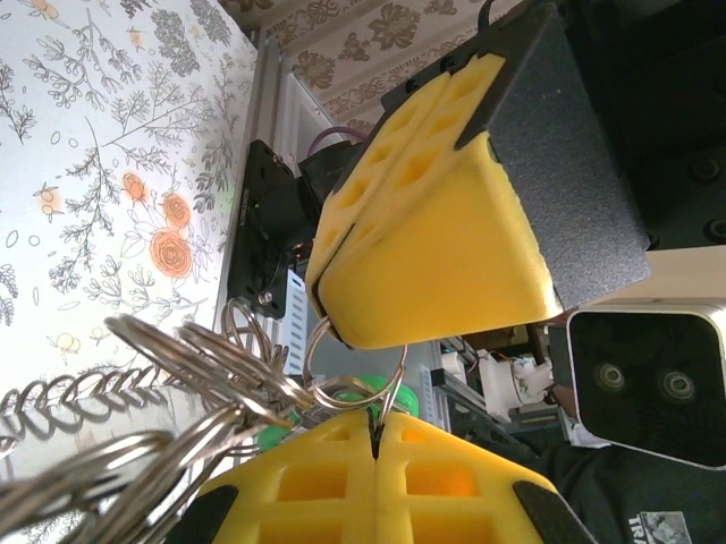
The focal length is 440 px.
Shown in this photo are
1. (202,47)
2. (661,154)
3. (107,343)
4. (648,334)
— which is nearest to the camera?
(661,154)

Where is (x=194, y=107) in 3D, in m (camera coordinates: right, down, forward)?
(-0.165, -0.159, 0.420)

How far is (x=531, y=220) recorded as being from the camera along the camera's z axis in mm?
74

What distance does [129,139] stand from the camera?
0.339 m

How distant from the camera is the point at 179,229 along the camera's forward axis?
0.360 m

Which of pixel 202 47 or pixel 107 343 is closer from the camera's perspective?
pixel 107 343

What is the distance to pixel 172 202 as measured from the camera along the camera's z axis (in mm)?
361

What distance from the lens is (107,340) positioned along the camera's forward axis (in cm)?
27.8

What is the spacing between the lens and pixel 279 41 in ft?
2.032

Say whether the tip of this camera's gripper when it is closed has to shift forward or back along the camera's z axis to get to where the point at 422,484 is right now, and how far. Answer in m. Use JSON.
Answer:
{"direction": "back", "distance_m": 0.023}

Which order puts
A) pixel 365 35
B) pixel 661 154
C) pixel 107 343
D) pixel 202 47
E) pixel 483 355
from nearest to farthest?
pixel 661 154 → pixel 107 343 → pixel 202 47 → pixel 365 35 → pixel 483 355

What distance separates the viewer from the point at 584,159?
3.31 inches

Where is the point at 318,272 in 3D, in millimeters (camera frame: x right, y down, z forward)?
(-9, 0, 82)

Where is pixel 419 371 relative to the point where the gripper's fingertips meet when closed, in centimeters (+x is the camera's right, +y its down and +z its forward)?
(8.7, 13.4, 66.0)

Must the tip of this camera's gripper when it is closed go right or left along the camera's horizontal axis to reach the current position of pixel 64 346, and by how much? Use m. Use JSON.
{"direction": "left", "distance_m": 0.177}

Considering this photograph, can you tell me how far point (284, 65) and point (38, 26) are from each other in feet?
1.217

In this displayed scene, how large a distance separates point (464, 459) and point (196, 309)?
0.320m

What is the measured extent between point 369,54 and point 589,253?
2.119 ft

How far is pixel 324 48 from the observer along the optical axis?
2.078ft

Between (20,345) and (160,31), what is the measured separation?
316mm

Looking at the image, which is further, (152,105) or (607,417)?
(152,105)

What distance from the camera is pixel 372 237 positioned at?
0.244 feet

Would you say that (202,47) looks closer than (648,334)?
No

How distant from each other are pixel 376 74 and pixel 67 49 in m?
0.451

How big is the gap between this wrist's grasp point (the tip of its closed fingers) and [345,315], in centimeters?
3.1

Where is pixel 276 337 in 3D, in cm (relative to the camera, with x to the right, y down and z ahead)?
(-8.9, 6.3, 43.2)
